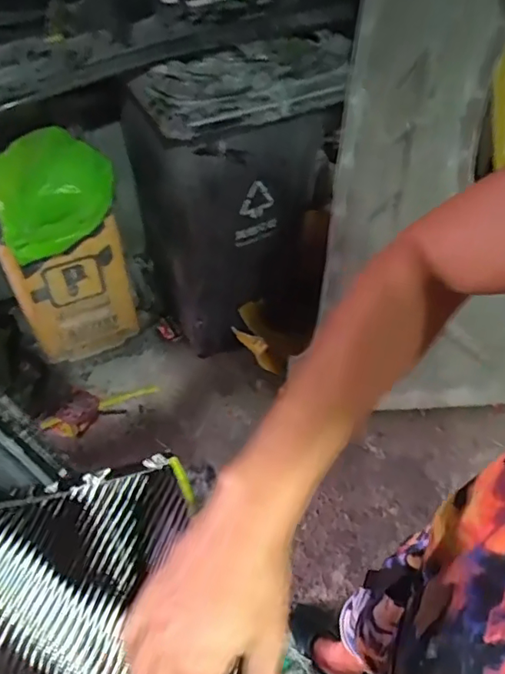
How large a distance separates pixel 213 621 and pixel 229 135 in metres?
1.034

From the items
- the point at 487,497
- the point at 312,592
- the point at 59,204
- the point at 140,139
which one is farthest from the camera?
the point at 140,139

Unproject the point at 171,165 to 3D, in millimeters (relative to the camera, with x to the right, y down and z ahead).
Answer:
(-190, -402, 1316)

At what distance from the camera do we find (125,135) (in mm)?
1620

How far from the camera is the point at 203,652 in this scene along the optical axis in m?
0.313

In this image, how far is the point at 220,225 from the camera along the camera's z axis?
4.652 ft

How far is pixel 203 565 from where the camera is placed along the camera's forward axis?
32.6 cm

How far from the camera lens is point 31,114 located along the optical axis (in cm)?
143.4

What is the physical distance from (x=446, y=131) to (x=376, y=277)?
1.053m

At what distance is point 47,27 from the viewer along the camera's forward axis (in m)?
1.084

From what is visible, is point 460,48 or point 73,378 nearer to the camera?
point 460,48

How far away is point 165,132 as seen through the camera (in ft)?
3.745

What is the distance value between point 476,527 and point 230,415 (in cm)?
131.7

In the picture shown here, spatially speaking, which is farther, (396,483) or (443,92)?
(396,483)

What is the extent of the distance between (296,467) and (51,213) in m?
1.014

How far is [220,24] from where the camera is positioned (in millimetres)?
1091

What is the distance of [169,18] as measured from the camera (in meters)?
1.063

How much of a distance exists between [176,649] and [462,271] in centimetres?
27.5

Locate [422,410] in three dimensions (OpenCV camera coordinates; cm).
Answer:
(49.4, 21.4, 161.0)

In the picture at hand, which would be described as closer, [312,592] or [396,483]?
[312,592]

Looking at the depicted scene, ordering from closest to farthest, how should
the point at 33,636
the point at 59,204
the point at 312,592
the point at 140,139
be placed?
the point at 33,636
the point at 59,204
the point at 312,592
the point at 140,139

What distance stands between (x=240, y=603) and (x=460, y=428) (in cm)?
143.8

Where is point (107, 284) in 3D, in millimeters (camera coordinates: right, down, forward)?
(-397, -145, 1544)
